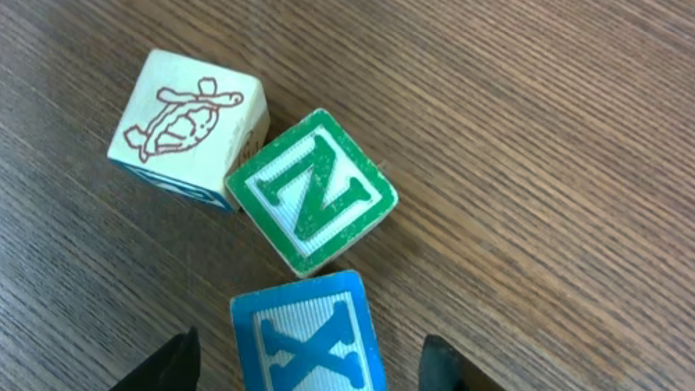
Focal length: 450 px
**how far should the hand go to the side and up or down to be in front of the blue cube at pixel (315, 379)
(in centimetres)**
right: 0.2 cm, down: 0.5 cm

**How far is the blue cube at pixel (315, 379) from me, looking through this camera?
A) 9.6 cm
B) 4.7 cm**
A

